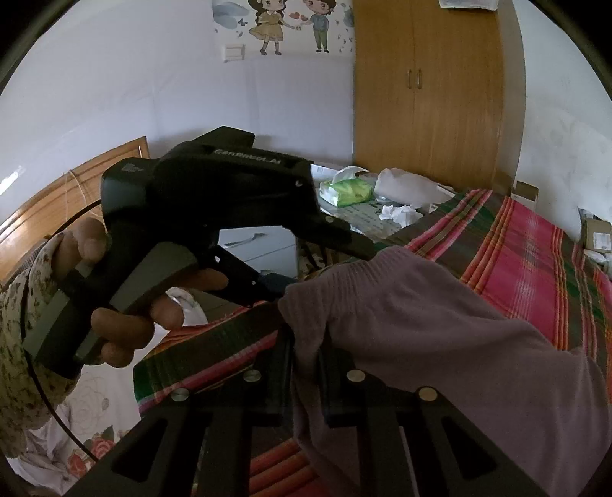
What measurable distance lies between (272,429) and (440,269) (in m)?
0.18

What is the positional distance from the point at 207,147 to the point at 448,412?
15.5cm

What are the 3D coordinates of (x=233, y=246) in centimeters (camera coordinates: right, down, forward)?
(-20.7, -6.6, 67.1)

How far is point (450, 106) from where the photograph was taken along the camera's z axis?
24.52 inches

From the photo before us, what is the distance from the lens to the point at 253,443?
0.11 metres

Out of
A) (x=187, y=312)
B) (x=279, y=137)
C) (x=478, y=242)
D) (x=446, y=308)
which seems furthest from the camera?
(x=279, y=137)

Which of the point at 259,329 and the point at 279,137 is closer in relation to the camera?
the point at 259,329

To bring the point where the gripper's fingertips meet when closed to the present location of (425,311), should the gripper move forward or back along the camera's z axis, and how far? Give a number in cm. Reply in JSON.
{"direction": "forward", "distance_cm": 2.7}

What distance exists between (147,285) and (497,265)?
1.158 ft

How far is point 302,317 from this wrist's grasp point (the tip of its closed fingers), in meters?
0.02

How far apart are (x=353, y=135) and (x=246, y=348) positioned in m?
1.36

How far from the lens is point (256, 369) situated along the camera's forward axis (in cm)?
8.2

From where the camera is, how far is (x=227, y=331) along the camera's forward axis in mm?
183

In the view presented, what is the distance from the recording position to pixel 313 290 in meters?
0.13

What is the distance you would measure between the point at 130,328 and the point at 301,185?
0.12 meters

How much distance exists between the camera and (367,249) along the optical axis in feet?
0.47

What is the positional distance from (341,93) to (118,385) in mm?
1533

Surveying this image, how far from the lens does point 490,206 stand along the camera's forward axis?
1.164 feet

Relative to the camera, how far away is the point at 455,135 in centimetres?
67.6

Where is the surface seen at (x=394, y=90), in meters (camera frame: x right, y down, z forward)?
(0.426, -0.828, 0.800)

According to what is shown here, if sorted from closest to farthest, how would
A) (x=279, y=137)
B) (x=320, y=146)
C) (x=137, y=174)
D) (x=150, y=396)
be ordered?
(x=137, y=174) → (x=150, y=396) → (x=279, y=137) → (x=320, y=146)

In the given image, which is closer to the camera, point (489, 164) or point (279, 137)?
point (489, 164)

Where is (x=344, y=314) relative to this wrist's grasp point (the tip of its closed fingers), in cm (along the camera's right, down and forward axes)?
(2.5, -0.8, 1.4)

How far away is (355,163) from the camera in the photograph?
128.5cm

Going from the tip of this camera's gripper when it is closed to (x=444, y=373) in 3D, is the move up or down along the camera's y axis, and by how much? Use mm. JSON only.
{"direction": "down", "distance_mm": 34}

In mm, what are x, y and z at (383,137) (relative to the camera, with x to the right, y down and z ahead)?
(406, -667, 1017)

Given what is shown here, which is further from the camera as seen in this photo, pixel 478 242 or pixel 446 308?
pixel 478 242
